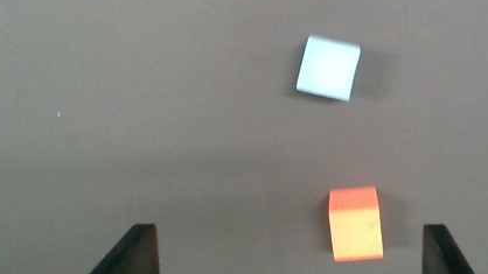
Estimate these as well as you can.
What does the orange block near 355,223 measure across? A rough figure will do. 0.06 m
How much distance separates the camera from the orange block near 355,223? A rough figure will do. 0.54 m
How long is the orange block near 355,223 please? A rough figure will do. 0.09 m
